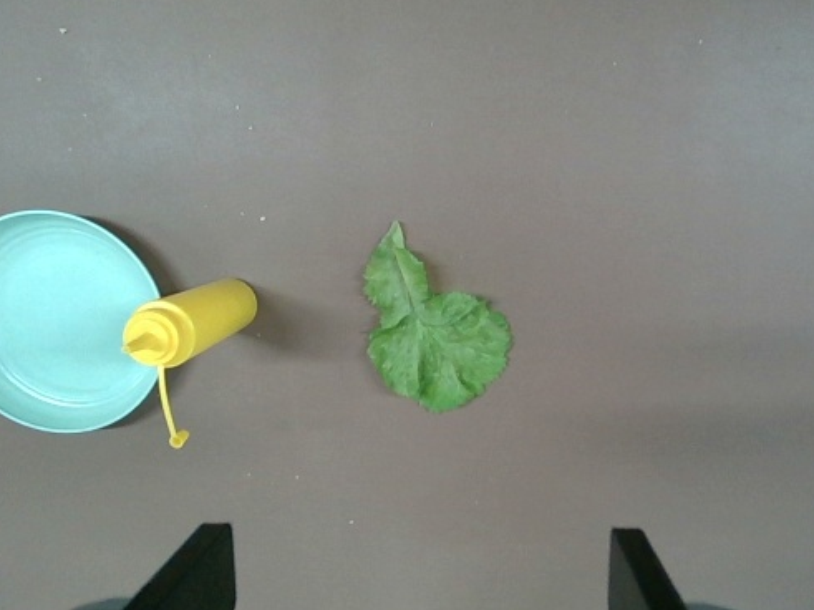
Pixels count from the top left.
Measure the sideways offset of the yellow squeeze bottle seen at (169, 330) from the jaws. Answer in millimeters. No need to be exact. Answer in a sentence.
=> With respect to the gripper tips, the lateral displacement of the yellow squeeze bottle seen at (169, 330) is 186 millimeters to the left.
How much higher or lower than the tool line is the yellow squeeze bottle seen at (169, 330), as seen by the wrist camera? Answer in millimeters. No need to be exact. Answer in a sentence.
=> Looking through the wrist camera, the vertical separation between the gripper's forward line and the yellow squeeze bottle seen at (169, 330) is 15 millimeters up.
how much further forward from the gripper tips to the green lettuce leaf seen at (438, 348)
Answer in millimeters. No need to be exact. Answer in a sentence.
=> Looking down the gripper's axis, the fingertips are behind the green lettuce leaf seen at (438, 348) by 406 millimeters.
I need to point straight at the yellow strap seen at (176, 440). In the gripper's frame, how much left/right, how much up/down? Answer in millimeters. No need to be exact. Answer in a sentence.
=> The alignment correction needed for the yellow strap seen at (176, 440) in the tool frame is 204 millimeters to the left and 73 millimeters down.
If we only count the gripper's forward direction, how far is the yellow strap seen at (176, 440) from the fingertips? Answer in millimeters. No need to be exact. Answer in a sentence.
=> In the pointing direction, the distance still to close between the jaws and the yellow strap seen at (176, 440) is 306 millimeters.
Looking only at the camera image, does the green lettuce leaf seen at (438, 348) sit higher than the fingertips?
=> Yes.
